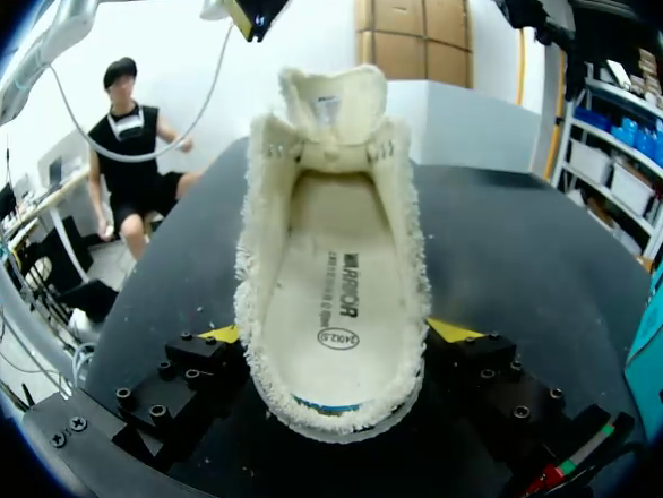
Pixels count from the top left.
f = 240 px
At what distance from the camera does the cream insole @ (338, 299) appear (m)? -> 0.115m
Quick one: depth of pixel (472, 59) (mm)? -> 1032mm
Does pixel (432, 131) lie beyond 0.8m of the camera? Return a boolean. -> false
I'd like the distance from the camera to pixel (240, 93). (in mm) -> 1167mm
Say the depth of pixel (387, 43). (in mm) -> 985mm
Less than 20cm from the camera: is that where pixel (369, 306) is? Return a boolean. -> true
